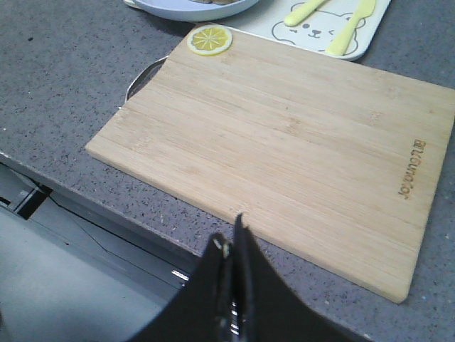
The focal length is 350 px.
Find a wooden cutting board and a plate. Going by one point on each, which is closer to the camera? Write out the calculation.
Wooden cutting board: pixel (323, 146), depth ≈ 34.9 cm
Plate: pixel (169, 12), depth ≈ 46.0 cm
Depths: 34.9 < 46.0
Answer: wooden cutting board
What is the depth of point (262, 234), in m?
0.309
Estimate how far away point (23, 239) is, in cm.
127.2
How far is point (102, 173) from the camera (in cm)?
36.9
